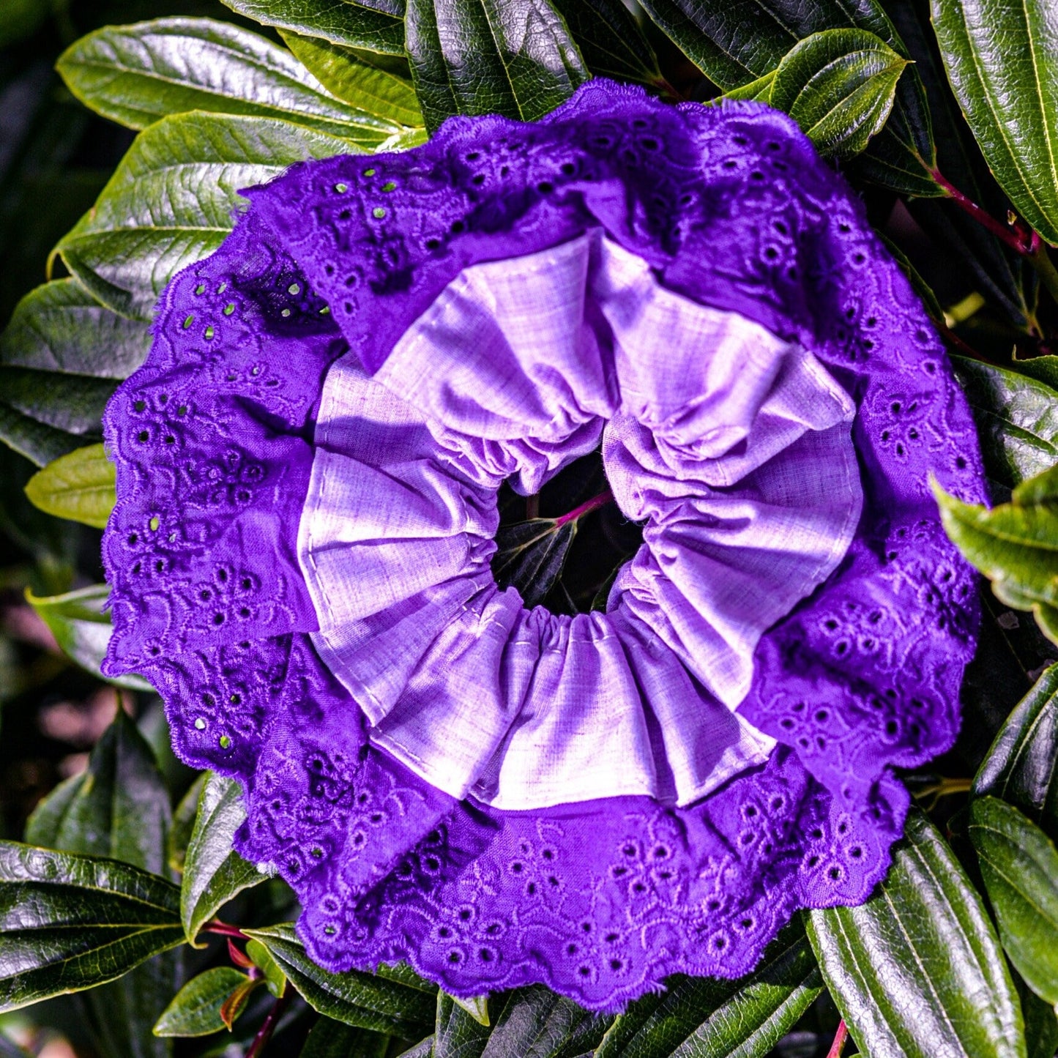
the depth at the green leaf near x=206, y=78? Answer in a sentence. -> The estimated depth of the green leaf near x=206, y=78 from the camera is 32.1 cm.
How far away does the scrunchie near x=396, y=525 sit from the point where this was shot? Answer in a sentence. -> Along the camera's viewing axis, the scrunchie near x=396, y=525 is 28.8 cm out.
Depth reading at the red plant stem near x=988, y=221? Answer in a sentence. -> In this image, the depth of the red plant stem near x=988, y=221 is roughly 28.5 cm.
What's the spatial distance between the green leaf near x=206, y=78 and the red plant stem near x=988, y=221? Answer in a sentence. -> distance from the green leaf near x=206, y=78 to the red plant stem near x=988, y=221 is roughly 16.3 cm
Tell me how far into the scene the point at x=354, y=736 sits, measured from the camera. Answer in a sentence. -> The photo places the point at x=354, y=736 at a depth of 28.1 cm.
Judge whether the point at x=944, y=582 lies more than 10 cm away from the camera. Reply YES or NO. -> YES
